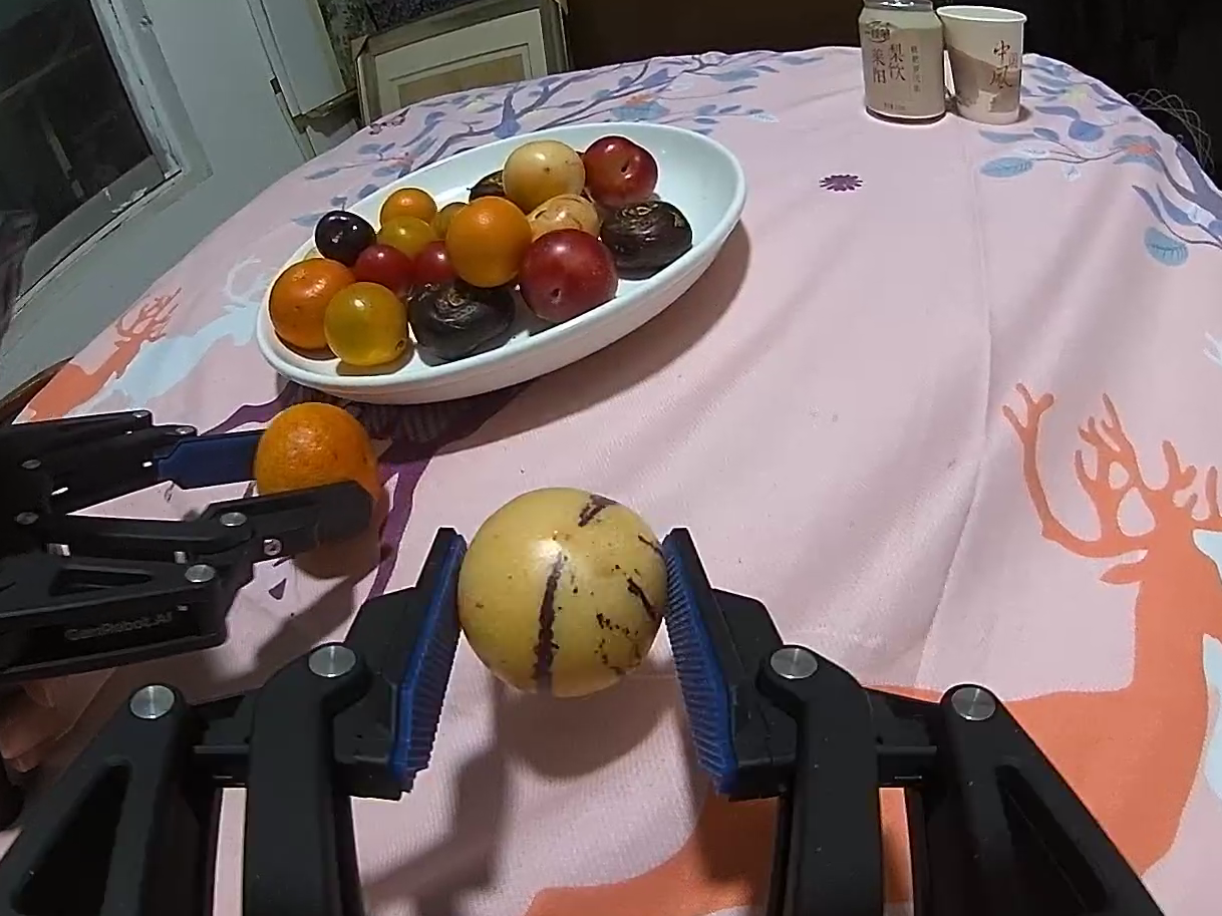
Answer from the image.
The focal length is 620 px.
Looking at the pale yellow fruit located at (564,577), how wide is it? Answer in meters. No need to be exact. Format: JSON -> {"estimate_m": 0.04}
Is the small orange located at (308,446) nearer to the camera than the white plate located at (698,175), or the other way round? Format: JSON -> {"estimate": "small orange"}
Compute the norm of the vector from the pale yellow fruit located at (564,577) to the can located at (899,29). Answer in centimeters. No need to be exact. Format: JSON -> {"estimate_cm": 43}
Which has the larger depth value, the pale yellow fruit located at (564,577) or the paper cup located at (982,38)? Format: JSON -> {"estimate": "paper cup"}
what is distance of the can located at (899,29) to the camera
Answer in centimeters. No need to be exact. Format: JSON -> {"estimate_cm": 33}
